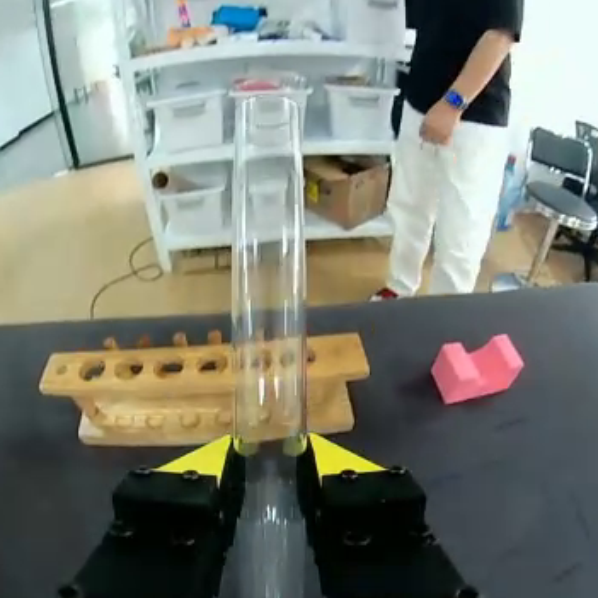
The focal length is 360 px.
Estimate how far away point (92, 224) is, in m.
2.12
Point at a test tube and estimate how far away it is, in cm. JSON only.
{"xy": [266, 188], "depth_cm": 10.5}
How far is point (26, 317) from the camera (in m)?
1.51
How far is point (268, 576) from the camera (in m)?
0.08
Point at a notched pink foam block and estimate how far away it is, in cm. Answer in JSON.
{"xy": [483, 372], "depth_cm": 30.5}
